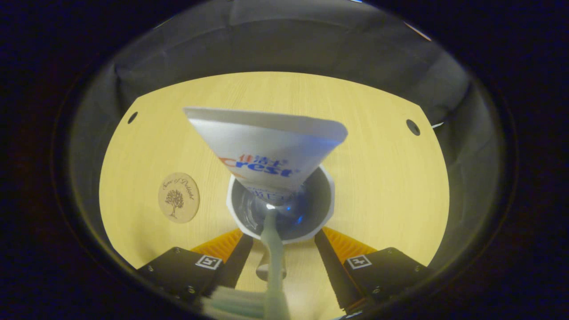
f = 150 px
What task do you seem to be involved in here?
You seem to be placing toothbrushing items into a cup on the table, or taking them out.

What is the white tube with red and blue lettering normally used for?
It normally holds toothpaste, which is squeezed out for brushing teeth.

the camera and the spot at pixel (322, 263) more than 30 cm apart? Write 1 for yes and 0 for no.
0

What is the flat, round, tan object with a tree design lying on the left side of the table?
It looks like a round wooden coaster with a tree printed on it.

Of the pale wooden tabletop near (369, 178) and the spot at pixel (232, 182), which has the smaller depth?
The spot at pixel (232, 182), it seems.

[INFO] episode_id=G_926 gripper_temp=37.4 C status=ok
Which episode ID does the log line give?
G_926

